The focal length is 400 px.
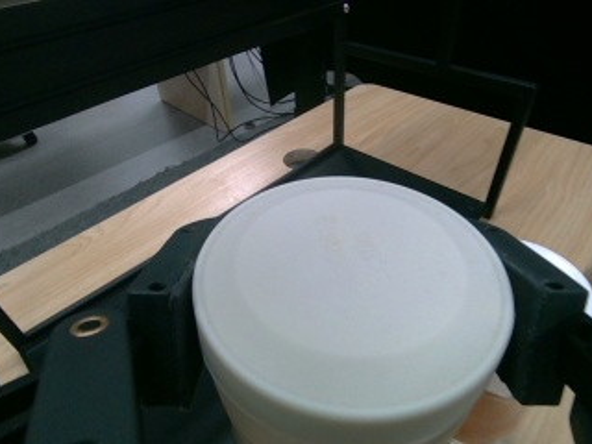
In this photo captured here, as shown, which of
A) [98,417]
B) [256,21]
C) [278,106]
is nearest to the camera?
[98,417]

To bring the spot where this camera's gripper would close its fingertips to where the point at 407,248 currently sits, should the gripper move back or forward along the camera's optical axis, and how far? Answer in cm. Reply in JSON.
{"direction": "back", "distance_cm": 3.3}

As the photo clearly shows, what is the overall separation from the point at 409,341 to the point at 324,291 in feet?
0.055

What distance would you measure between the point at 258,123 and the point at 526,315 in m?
1.984

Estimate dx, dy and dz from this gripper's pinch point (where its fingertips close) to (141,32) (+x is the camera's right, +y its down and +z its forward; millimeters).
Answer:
(-115, -139, 162)

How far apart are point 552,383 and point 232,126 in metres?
1.991

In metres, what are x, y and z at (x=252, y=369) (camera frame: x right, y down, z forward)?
(-0.007, 0.023, 0.062)

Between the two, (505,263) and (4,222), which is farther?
(4,222)

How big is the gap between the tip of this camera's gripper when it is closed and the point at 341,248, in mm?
33

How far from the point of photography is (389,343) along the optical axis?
0.064 metres

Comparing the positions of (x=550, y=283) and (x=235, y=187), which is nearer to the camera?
(x=550, y=283)

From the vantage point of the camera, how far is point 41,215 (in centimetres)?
157.6

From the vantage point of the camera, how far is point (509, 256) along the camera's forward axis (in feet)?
0.273

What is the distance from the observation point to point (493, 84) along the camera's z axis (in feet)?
1.132

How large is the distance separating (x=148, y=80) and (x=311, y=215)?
25.8 cm

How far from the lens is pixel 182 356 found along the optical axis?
0.242 feet

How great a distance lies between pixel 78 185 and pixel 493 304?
193.2cm

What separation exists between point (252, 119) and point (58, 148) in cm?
98.1

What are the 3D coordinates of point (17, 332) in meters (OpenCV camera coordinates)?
(-0.223, 0.088, 0.316)

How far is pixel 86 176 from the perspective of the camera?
5.860 feet

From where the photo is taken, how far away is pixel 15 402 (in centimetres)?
6.3

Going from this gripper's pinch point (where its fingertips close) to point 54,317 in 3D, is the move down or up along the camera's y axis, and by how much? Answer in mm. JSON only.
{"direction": "down", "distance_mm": 72}

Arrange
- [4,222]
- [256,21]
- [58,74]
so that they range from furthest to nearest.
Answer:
1. [4,222]
2. [256,21]
3. [58,74]

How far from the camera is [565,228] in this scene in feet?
1.333

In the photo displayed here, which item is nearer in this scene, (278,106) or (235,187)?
(235,187)

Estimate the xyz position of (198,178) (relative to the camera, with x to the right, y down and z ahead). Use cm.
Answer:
(-12.5, -5.6, 51.5)

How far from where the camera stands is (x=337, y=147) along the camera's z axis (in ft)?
1.679
